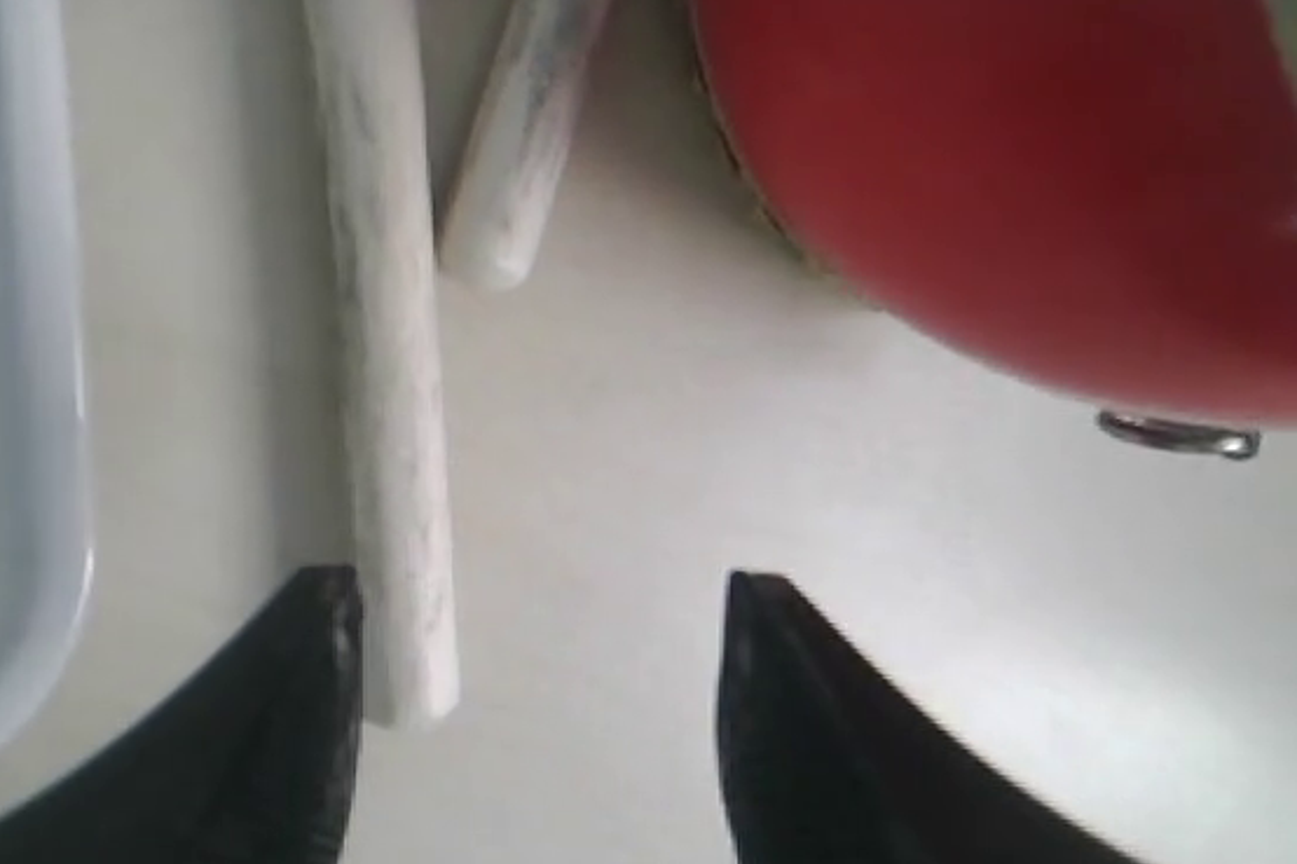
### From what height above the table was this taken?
It's 156 millimetres up.

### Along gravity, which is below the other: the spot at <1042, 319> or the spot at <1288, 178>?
It's the spot at <1042, 319>.

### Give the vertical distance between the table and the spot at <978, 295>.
Its height is 51 millimetres.

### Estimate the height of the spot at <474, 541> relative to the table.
Its height is 0 millimetres.

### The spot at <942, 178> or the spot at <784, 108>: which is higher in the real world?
The spot at <942, 178> is higher.

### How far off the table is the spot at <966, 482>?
It's 0 millimetres up.

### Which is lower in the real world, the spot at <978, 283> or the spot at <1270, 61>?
It's the spot at <978, 283>.

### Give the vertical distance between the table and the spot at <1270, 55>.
Its height is 92 millimetres.

